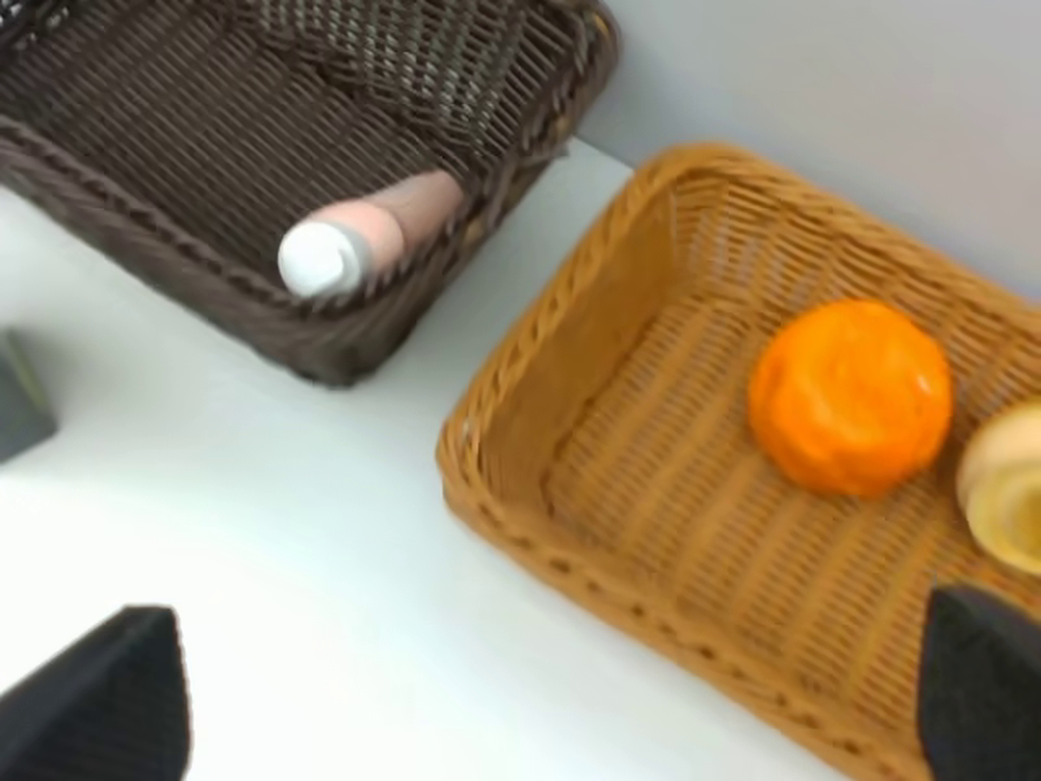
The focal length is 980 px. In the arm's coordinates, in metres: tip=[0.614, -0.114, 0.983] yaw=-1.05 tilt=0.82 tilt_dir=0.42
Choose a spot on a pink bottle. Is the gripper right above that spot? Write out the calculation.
Pink bottle: pixel (383, 228)
Where the gripper would land: (457, 774)
Error right in the picture ≈ -0.033 m
Error up in the picture ≈ 0.164 m
Picture right, in the arm's axes = (cos(yaw), sin(yaw)) = (cos(-1.05), sin(-1.05)) = (0.498, -0.867)
Picture up, in the arm's axes = (-sin(yaw), cos(yaw)) = (0.867, 0.498)
Move = error right * picture right + error up * picture up = -0.033 * (0.498, -0.867) + 0.164 * (0.867, 0.498) = (0.126, 0.110) m
Goal = tip + move = (0.614, -0.114) + (0.126, 0.110) = (0.740, -0.004) m
Distance to move = sqrt(0.126^2 + 0.110^2) = 0.167 m
Lined up (within 0.02 m)? 0.167 >= 0.02, so no
